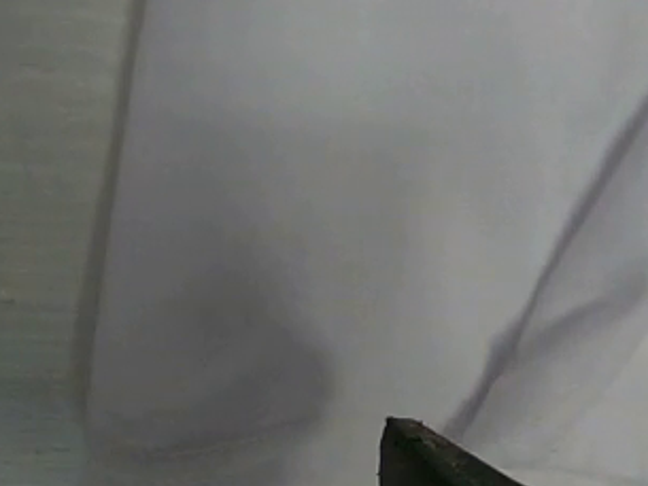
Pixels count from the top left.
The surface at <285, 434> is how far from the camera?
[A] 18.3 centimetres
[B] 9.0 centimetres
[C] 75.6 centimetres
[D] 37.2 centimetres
A
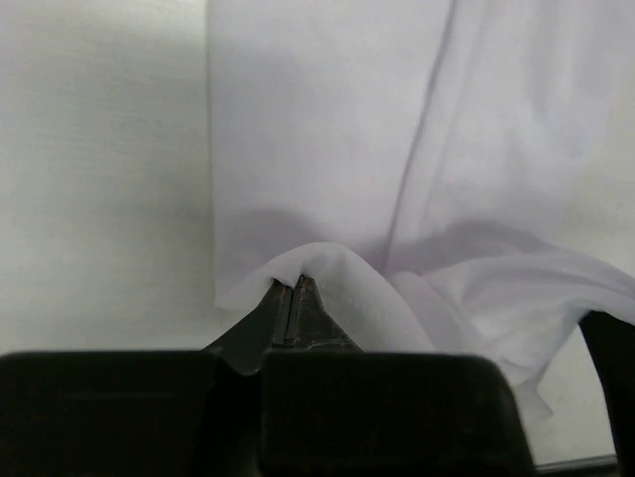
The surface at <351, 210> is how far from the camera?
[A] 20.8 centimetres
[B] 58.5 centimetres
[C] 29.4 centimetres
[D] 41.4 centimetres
A
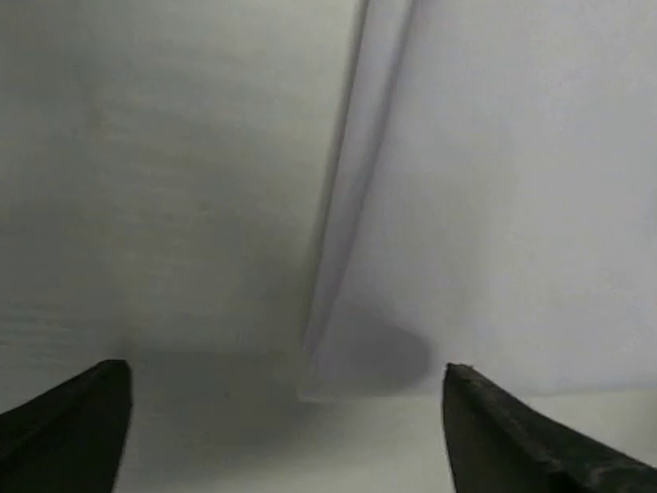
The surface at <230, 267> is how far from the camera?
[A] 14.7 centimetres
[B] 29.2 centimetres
A
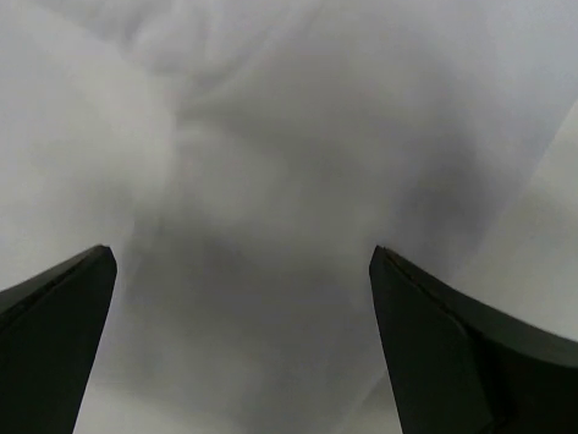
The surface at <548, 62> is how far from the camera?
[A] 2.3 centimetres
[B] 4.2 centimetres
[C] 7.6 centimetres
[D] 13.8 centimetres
D
